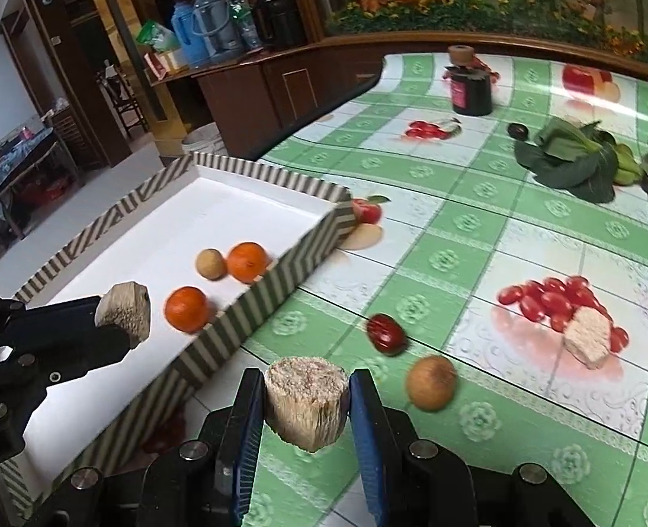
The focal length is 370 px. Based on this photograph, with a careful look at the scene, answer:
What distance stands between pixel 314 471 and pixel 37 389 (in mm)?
137

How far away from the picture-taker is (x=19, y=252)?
2.447 metres

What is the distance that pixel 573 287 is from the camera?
0.210 m

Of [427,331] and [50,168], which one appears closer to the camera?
[427,331]

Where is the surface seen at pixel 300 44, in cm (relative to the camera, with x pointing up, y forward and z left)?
(89.7, 130.2, 8.3)

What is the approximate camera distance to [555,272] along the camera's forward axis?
22.3 centimetres

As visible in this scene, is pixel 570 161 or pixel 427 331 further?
pixel 570 161

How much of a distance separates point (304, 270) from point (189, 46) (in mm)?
1697

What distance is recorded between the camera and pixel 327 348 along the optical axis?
0.223 meters

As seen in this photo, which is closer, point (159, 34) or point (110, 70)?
point (159, 34)

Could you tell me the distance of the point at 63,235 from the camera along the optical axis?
2370 mm

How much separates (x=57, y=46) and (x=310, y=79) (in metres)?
2.883

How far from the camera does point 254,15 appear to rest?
1.272 metres

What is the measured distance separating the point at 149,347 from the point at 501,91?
56.0 centimetres

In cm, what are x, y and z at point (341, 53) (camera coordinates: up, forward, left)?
(82.9, 126.9, -8.0)

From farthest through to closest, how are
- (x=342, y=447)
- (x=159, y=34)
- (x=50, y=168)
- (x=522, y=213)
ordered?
(x=50, y=168) > (x=159, y=34) > (x=522, y=213) > (x=342, y=447)

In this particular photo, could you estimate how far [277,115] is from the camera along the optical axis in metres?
1.483

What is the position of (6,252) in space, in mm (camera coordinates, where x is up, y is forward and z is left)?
(174, 2587, 3105)

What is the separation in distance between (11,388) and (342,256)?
0.772ft

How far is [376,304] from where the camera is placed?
0.241 m

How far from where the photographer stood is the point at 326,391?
4.27 inches

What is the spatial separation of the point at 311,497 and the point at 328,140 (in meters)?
0.407

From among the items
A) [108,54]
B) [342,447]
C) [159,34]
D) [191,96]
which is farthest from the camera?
[108,54]
